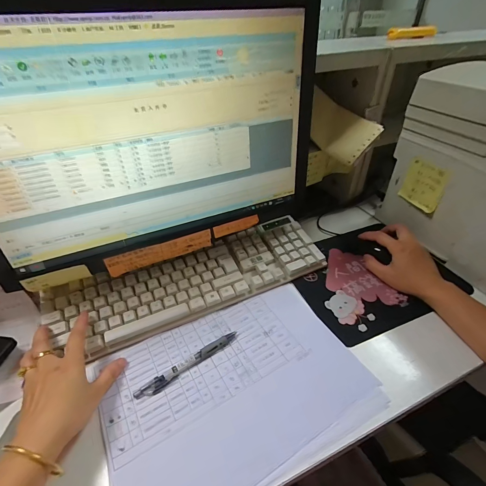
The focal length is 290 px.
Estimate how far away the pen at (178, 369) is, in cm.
36.5
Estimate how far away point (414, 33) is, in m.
0.592
